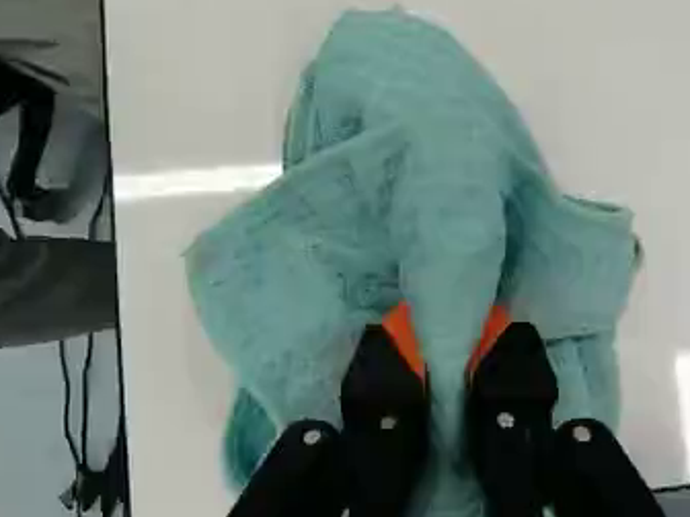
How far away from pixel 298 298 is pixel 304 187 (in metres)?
0.036

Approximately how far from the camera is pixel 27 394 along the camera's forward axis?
3.616ft

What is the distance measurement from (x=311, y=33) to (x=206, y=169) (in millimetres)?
74

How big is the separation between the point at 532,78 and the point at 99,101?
450mm

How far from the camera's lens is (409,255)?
139mm

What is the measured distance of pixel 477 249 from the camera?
0.133 m

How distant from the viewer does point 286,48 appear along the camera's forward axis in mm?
218

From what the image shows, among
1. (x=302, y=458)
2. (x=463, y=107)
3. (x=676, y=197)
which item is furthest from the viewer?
(x=676, y=197)

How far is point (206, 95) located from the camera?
0.224 metres

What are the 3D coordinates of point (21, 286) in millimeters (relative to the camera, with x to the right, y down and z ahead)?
(-336, 27, 604)

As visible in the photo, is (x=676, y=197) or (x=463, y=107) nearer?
(x=463, y=107)

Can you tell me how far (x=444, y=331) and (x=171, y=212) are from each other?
0.141 m

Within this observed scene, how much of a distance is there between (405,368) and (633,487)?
60 mm

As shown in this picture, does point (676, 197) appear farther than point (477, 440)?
Yes

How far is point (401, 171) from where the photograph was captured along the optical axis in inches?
5.81

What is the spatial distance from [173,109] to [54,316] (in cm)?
50.3

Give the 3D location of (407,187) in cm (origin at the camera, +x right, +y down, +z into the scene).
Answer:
(1.8, -2.1, 14.4)

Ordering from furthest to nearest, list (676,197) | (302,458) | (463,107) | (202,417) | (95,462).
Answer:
(95,462) > (202,417) > (676,197) > (463,107) > (302,458)

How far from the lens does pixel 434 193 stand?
0.453 feet

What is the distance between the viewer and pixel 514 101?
0.650 feet

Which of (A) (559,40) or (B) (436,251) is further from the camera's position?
(A) (559,40)

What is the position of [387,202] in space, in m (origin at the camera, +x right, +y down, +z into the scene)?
(0.013, -0.018, 0.154)

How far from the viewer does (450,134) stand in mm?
143
